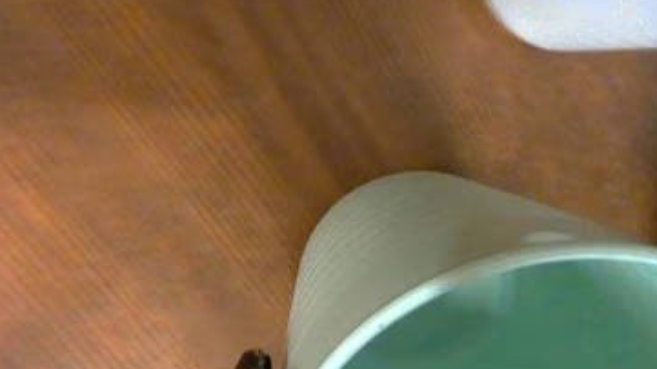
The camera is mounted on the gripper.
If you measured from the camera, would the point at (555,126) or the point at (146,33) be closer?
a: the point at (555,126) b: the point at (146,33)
b: the point at (146,33)
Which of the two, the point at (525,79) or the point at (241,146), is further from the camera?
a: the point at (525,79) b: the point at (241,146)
a: the point at (525,79)
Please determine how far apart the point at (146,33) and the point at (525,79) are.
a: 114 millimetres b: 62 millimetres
a: 114 millimetres
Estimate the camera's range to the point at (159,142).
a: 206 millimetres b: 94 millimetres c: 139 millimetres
c: 139 millimetres
